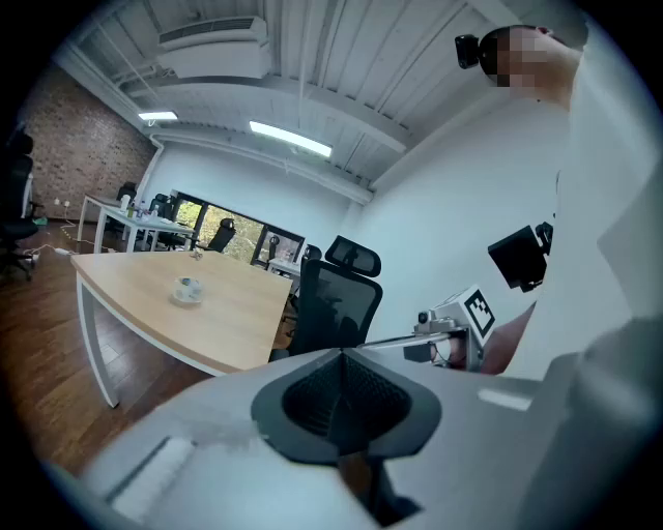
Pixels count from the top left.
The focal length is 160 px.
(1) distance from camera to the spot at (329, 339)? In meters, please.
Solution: About 0.755 meters.
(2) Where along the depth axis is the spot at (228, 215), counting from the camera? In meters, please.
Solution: About 2.870 meters.
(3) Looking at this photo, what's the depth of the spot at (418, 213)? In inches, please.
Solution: About 48.9 inches.
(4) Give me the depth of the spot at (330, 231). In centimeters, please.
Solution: About 316.0 centimeters.
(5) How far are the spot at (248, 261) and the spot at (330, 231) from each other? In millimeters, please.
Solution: About 1877 millimeters.
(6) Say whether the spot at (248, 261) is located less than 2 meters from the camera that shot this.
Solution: Nope.
